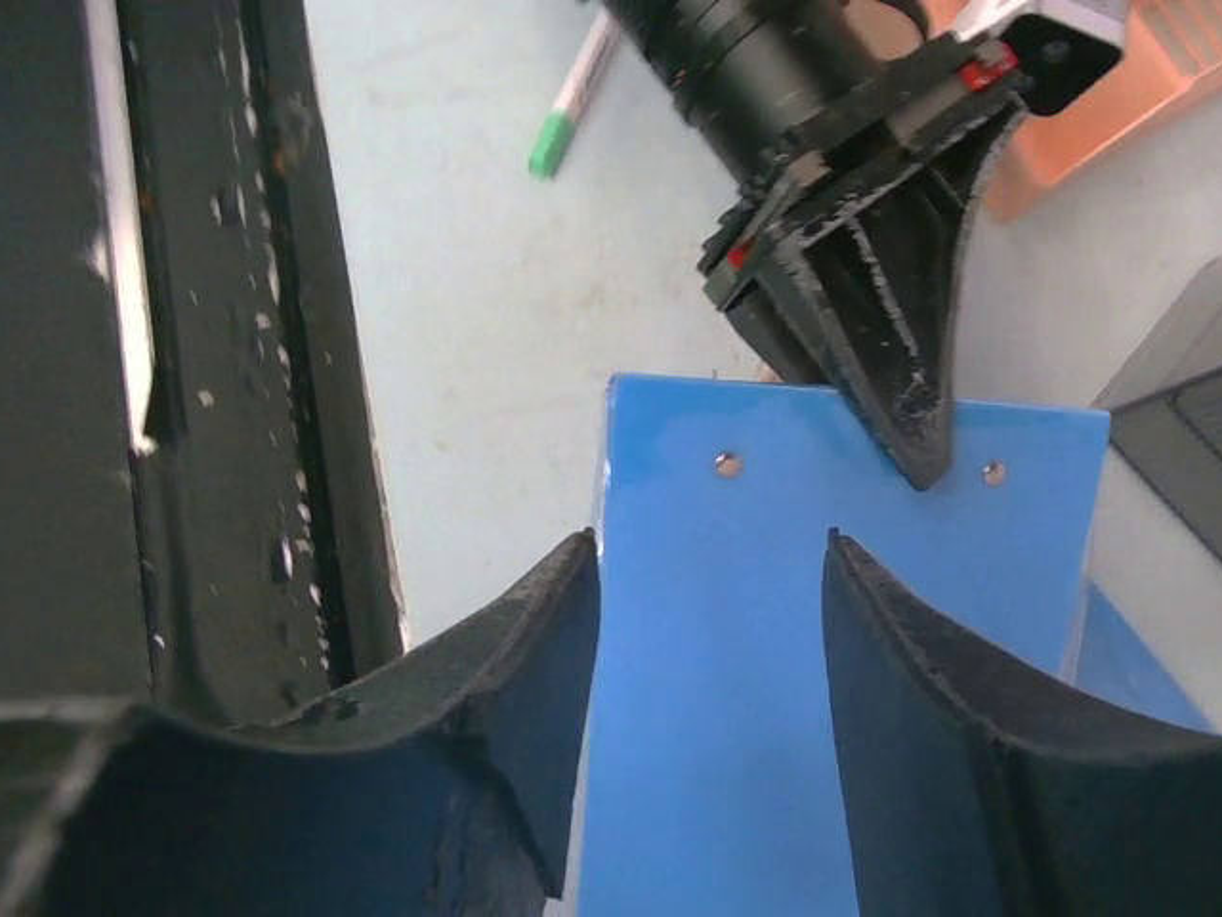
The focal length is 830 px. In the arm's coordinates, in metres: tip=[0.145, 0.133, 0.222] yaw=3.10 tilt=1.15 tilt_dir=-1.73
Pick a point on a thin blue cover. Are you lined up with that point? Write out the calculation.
Thin blue cover: pixel (715, 822)
Going straight down, the gripper lands at: (628, 593)
Offset right in the image: about 0.031 m
Offset up in the image: about -0.065 m
Image right, in the arm's axes = (cos(yaw), sin(yaw)) = (cos(3.10), sin(3.10)) = (-0.999, 0.042)
Image up, in the arm's axes = (-sin(yaw), cos(yaw)) = (-0.042, -0.999)
Move = offset right * image right + offset up * image up = 0.031 * (-0.999, 0.042) + (-0.065) * (-0.042, -0.999) = (-0.028, 0.066) m
Target = tip + move = (0.145, 0.133) + (-0.028, 0.066) = (0.117, 0.199) m
Length of the move = sqrt((-0.028)^2 + 0.066^2) = 0.072 m
Lined up (within 0.02 m)? 0.072 >= 0.02, so no
